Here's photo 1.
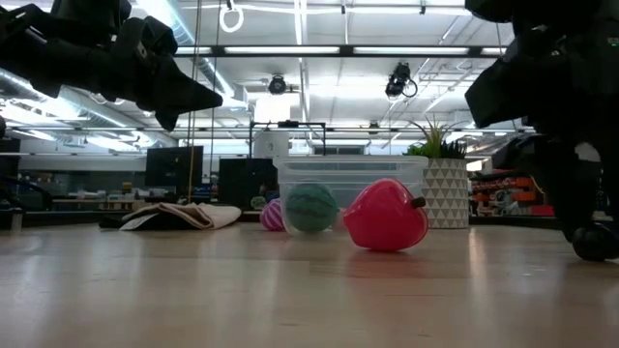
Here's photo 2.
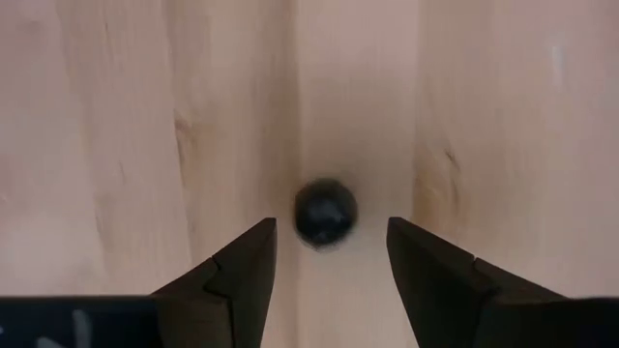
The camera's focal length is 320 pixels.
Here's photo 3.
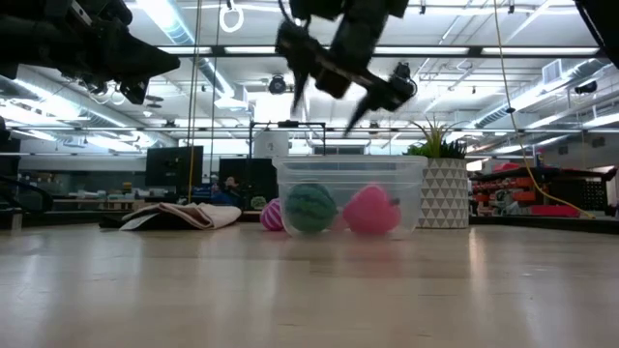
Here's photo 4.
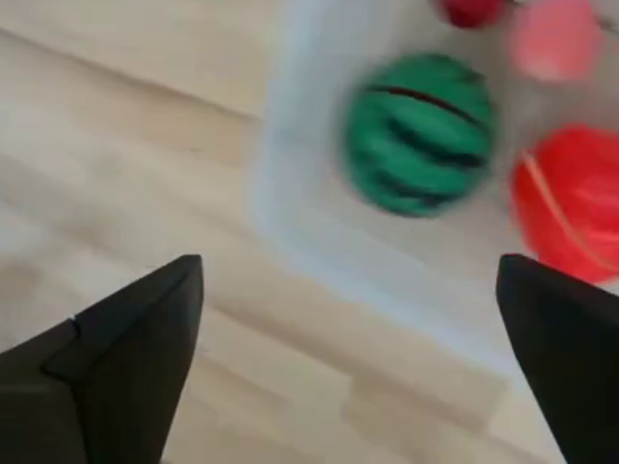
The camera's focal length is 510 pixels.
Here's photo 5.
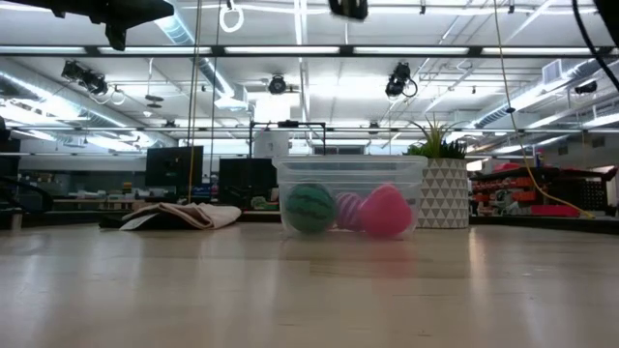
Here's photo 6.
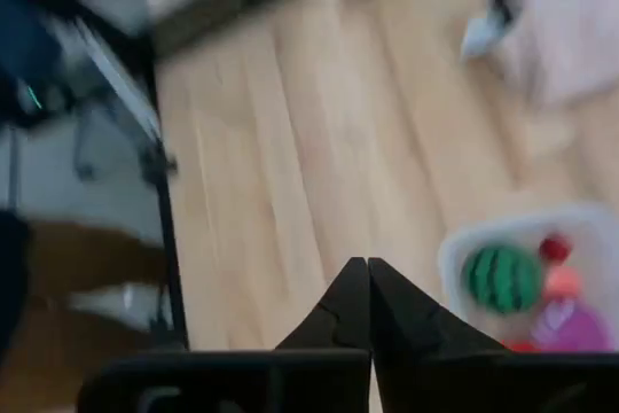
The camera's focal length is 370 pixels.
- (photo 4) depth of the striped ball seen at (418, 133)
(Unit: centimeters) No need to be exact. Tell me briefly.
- The camera sees the striped ball seen at (418, 133) at a depth of 17 centimeters.
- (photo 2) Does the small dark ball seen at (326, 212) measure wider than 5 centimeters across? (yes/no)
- no
